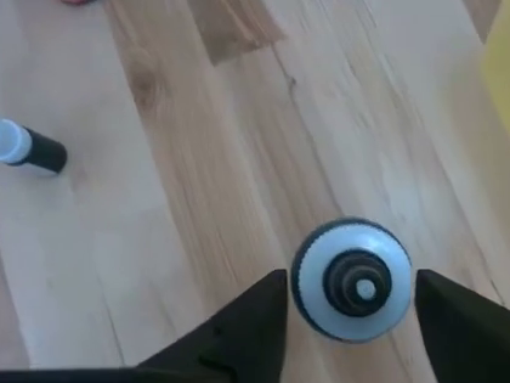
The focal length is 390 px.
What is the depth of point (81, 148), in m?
0.199
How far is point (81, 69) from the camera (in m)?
0.204
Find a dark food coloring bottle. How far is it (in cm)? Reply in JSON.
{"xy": [6, 141], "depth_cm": 16.4}
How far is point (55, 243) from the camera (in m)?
0.193
